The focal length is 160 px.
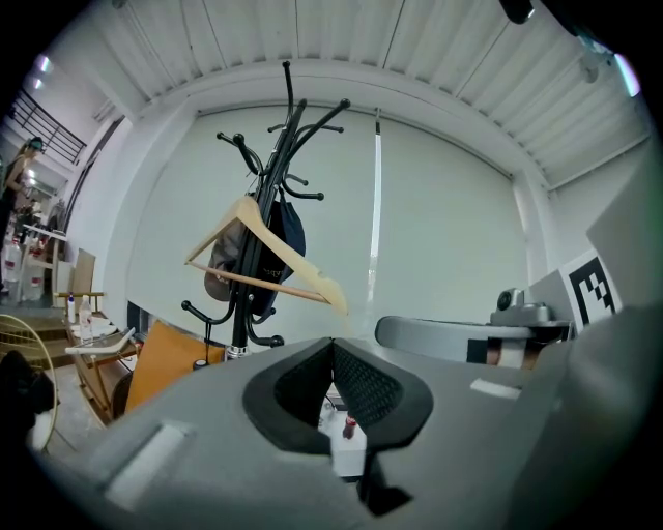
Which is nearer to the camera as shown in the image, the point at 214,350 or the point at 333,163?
the point at 214,350

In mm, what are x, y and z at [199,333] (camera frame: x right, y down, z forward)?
(-735, 396, 671)

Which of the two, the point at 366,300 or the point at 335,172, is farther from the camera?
the point at 335,172

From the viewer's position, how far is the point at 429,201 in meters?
0.898

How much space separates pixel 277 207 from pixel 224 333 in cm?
76.1

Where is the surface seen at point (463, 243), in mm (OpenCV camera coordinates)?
(894, -129, 877)

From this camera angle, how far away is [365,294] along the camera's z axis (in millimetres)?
776

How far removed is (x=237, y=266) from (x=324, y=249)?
52.9cm

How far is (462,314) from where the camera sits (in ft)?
2.651

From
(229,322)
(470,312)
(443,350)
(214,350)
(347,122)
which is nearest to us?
(443,350)

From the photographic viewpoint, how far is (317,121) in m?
0.946

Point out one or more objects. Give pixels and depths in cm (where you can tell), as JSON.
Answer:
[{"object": "stand", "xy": [275, 157], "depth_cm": 32.4}, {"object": "hanger", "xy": [271, 243]}]

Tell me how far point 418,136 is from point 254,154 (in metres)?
1.389

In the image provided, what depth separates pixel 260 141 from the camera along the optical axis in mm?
892

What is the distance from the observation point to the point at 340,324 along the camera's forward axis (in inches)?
29.26

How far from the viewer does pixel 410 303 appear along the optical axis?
0.788 metres

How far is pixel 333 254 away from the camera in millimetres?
794

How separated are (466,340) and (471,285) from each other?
1.167 meters
